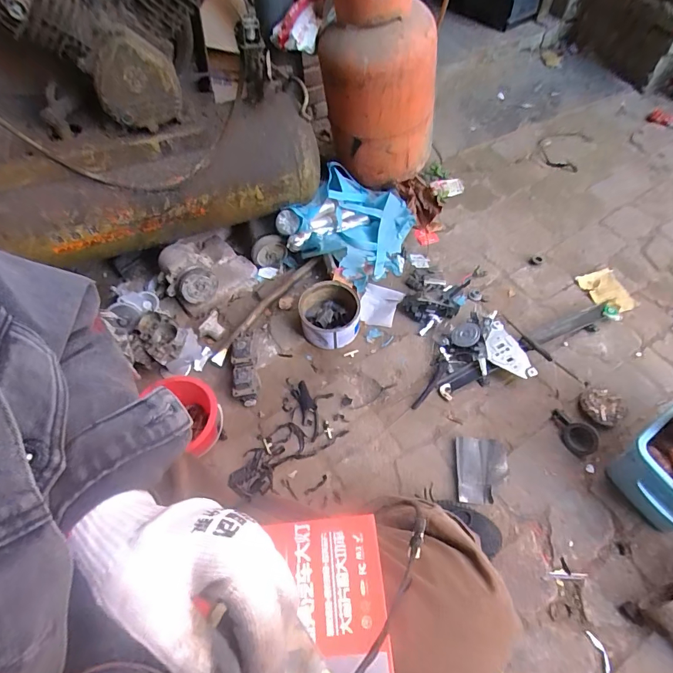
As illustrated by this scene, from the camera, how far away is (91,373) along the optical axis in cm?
34.1

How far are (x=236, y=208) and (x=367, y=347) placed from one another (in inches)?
19.02

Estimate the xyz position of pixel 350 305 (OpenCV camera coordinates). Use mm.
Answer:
(35, -78, 1038)

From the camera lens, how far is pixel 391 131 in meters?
1.082

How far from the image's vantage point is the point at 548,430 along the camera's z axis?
0.902 m

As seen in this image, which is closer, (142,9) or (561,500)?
(142,9)

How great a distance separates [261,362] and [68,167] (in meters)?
0.578

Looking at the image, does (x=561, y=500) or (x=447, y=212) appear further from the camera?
(x=447, y=212)

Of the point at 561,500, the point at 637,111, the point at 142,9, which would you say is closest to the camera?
the point at 142,9

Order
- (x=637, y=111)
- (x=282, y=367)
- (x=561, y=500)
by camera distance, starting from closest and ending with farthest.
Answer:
(x=561, y=500) → (x=282, y=367) → (x=637, y=111)

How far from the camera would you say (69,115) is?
2.803ft

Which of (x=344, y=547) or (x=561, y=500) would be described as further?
(x=561, y=500)

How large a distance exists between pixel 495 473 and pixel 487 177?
3.167 feet

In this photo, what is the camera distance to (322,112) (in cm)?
138.0

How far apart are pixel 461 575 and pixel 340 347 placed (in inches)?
27.68

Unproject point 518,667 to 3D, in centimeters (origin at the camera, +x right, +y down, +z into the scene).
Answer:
(30.7, 55.6, 68.9)

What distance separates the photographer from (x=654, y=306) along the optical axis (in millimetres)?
1077

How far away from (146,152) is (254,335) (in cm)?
46.4

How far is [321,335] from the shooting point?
0.991 m

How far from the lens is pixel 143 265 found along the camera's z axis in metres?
1.184

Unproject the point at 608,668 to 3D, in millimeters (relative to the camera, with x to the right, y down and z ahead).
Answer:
(453, 552, 681)

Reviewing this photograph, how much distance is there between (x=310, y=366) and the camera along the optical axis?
1022mm

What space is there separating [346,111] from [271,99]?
21.7 cm
